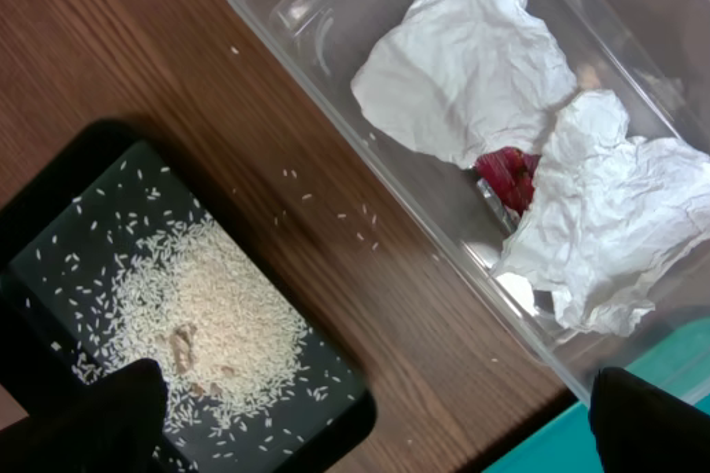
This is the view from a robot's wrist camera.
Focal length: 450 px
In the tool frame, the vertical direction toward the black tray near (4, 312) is down.
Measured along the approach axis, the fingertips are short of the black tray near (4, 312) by 20 cm.
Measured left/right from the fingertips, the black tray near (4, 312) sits 28 cm to the left.
